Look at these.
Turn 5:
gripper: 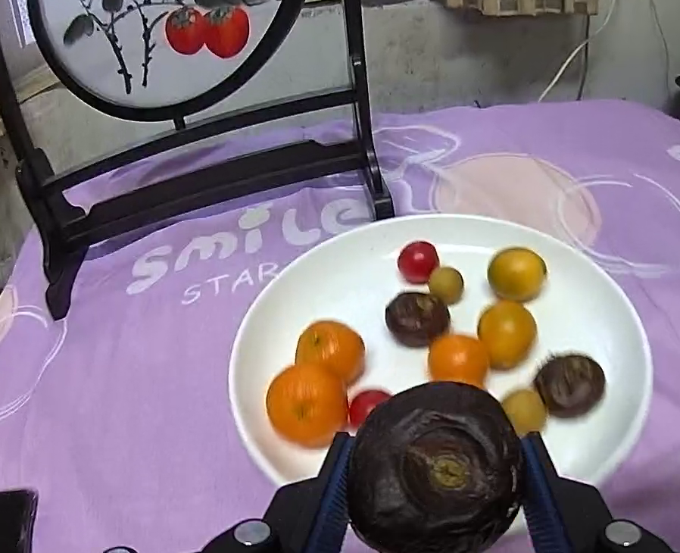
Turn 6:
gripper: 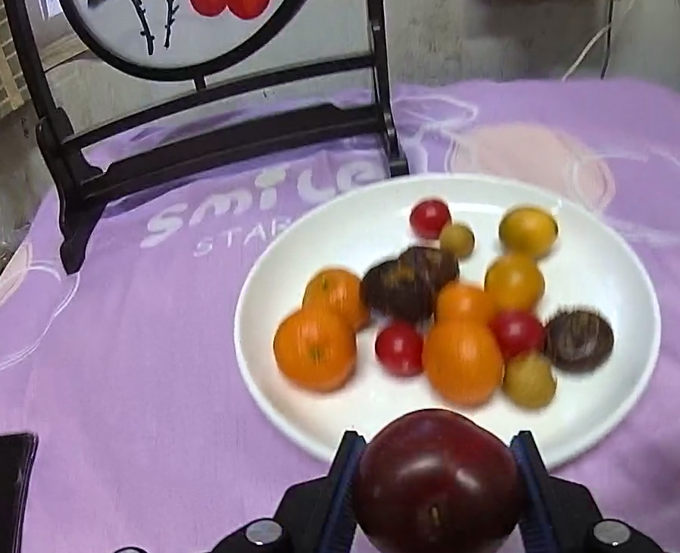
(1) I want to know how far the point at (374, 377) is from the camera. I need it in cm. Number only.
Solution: 26.0
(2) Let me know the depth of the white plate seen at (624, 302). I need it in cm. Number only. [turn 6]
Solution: 25.0
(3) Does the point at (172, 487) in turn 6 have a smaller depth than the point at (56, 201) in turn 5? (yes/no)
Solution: yes
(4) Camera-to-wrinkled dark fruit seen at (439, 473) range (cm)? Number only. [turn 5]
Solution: 9.7
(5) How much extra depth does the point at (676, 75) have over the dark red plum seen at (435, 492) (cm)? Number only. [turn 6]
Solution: 89.6
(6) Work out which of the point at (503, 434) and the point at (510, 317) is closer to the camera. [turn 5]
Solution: point at (503, 434)
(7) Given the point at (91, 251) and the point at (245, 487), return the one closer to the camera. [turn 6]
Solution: point at (245, 487)
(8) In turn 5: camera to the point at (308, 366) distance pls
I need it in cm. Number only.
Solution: 24.8
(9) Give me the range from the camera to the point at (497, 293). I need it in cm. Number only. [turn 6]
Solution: 26.0
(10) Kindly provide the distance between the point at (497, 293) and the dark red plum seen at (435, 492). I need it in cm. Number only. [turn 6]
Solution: 19.3
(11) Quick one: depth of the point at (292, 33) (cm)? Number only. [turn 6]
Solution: 94.9
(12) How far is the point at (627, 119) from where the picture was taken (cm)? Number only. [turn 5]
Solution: 51.0
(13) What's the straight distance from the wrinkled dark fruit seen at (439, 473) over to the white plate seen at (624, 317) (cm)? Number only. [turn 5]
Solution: 22.4
